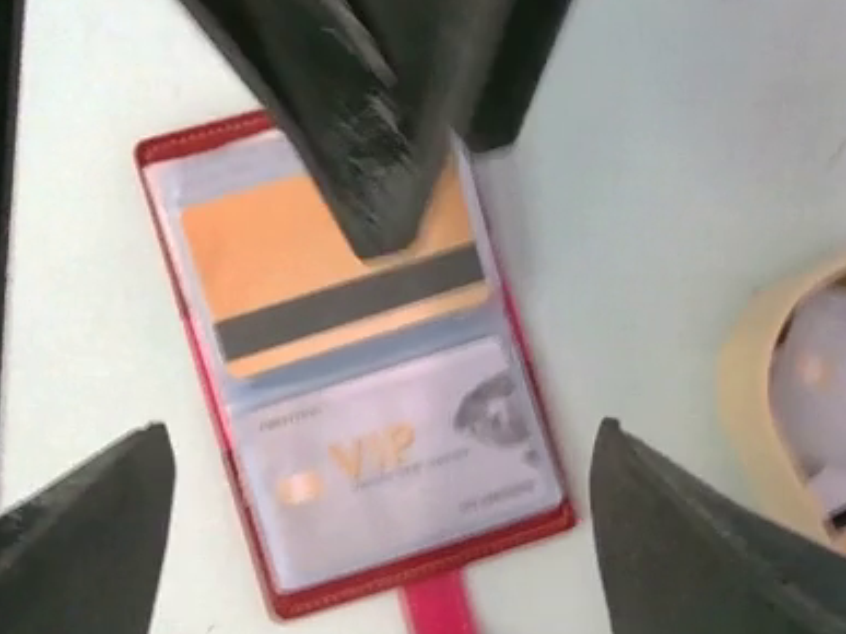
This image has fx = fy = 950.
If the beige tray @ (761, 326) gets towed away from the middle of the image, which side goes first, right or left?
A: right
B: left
A
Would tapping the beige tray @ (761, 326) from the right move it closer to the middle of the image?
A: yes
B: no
A
